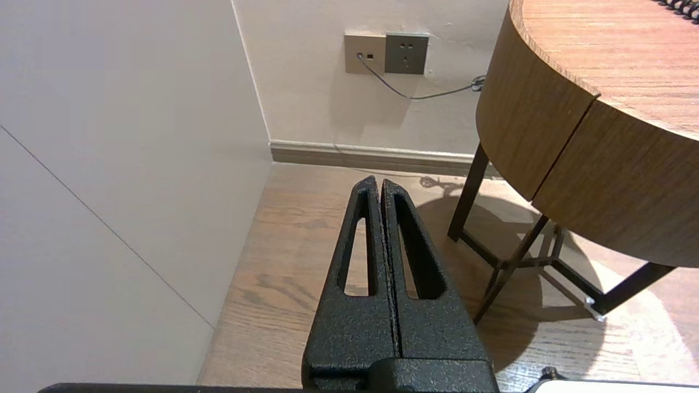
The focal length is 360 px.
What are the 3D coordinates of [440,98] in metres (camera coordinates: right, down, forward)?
(0.234, -0.262, 0.909)

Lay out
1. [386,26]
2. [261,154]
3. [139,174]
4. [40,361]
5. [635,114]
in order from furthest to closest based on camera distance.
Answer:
[261,154] > [386,26] > [139,174] > [40,361] > [635,114]

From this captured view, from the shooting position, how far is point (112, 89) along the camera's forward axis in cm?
45.0

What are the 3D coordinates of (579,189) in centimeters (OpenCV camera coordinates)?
(24.3, -1.2, 37.3)

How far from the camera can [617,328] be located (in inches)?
33.32

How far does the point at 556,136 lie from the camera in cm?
36.2

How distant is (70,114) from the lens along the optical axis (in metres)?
0.390

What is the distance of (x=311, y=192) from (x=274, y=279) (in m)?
0.300

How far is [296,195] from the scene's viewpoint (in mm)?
1094

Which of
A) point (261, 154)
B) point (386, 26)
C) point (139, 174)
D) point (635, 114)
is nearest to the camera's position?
point (635, 114)

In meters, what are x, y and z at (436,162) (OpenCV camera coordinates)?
(0.264, -0.118, 1.081)

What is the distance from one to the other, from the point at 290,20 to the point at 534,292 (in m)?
0.887

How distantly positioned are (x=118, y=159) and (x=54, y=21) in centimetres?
17.2

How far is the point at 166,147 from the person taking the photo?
1.901ft

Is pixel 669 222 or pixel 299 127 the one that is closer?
pixel 669 222

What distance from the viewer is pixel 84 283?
1.444 feet

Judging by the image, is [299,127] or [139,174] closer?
[139,174]

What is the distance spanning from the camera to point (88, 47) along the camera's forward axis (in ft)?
1.329

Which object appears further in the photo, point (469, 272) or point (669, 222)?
point (469, 272)

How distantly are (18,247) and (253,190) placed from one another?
0.661 m

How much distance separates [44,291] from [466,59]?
0.854 metres

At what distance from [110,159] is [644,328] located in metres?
1.140

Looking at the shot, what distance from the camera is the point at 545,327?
86.0 cm
